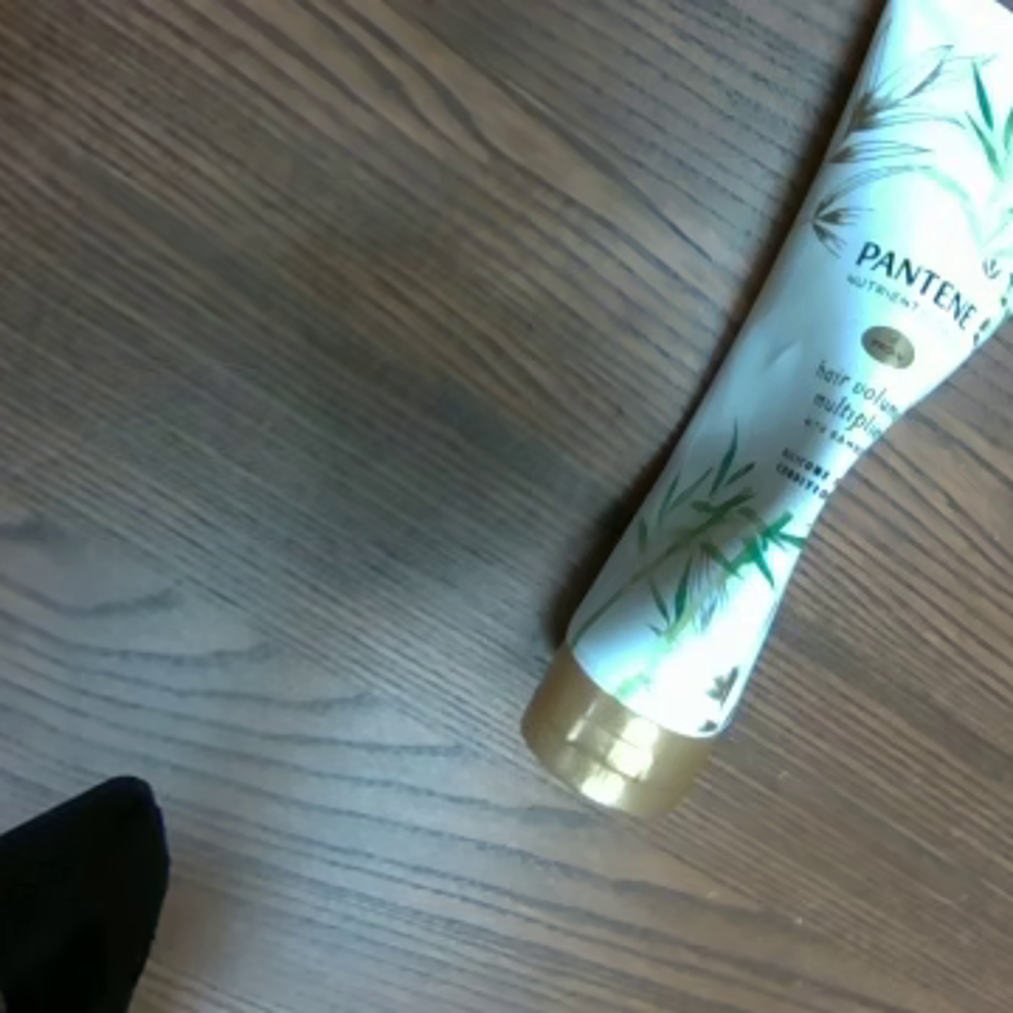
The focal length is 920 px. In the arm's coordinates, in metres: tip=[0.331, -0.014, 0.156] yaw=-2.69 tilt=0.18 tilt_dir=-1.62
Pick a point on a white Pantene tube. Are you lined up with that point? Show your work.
White Pantene tube: at (994, 144)
Where the gripper would land: (568, 456)
Error right in the picture ≈ 0.096 m
Error up in the picture ≈ 0.080 m
Picture right, in the arm's axes = (cos(yaw), sin(yaw)) = (cos(-2.69), sin(-2.69)) = (-0.900, -0.436)
Picture up, in the arm's axes = (-sin(yaw), cos(yaw)) = (0.436, -0.900)
Move = error right · picture right + error up · picture up = 0.096 · (-0.900, -0.436) + 0.080 · (0.436, -0.900) = (-0.052, -0.114) m
New position = tip + move = (0.331, -0.014) + (-0.052, -0.114) = (0.279, -0.128) m
Distance to move = √((-0.052)² + (-0.114)²) = 0.125 m
Lined up (within 0.02 m)? 0.125 ≥ 0.02, so no
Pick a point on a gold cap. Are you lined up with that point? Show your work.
Gold cap: at (626, 761)
Where the gripper would land: (568, 456)
Error right in the picture ≈ 0.012 m
Error up in the picture ≈ -0.065 m
Picture right, in the arm's axes = (cos(yaw), sin(yaw)) = (cos(-2.69), sin(-2.69)) = (-0.900, -0.436)
Picture up, in the arm's axes = (-sin(yaw), cos(yaw)) = (0.436, -0.900)
Move = error right · picture right + error up · picture up = 0.012 · (-0.900, -0.436) + (-0.065) · (0.436, -0.900) = (-0.039, 0.053) m
New position = tip + move = (0.331, -0.014) + (-0.039, 0.053) = (0.292, 0.039) m
Distance to move = √((-0.039)² + 0.053²) = 0.066 m
Lined up (within 0.02 m)? 0.066 ≥ 0.02, so no
